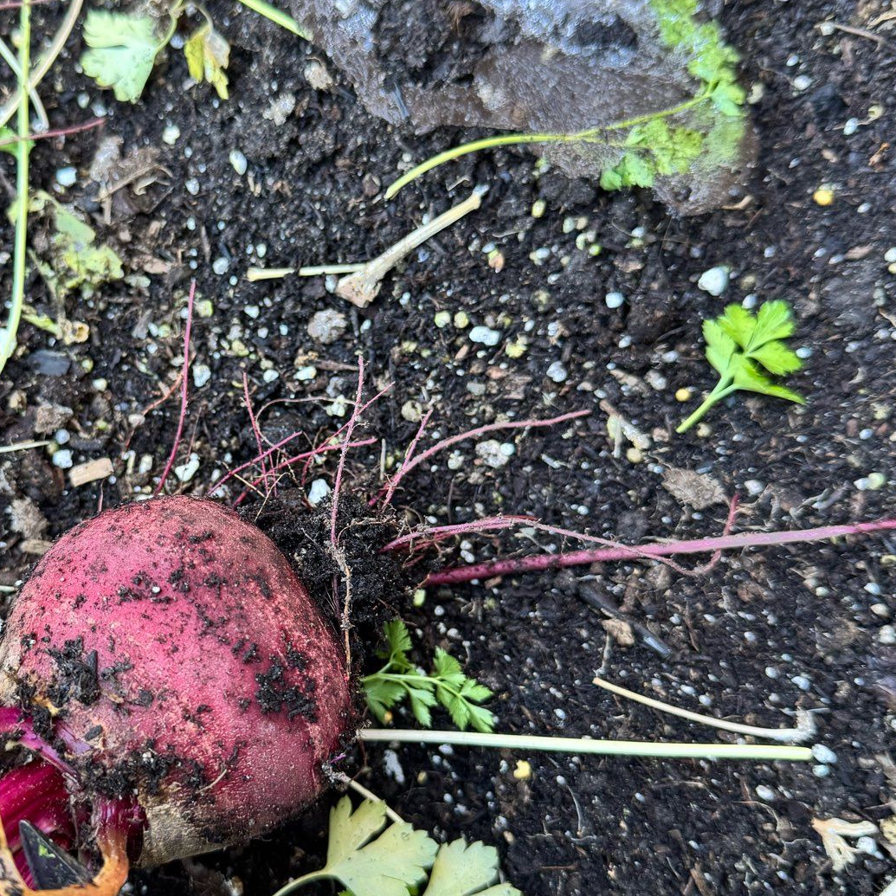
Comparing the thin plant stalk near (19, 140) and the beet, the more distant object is the thin plant stalk.
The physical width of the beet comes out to 0.074 metres.
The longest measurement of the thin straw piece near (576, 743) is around 0.096 metres.
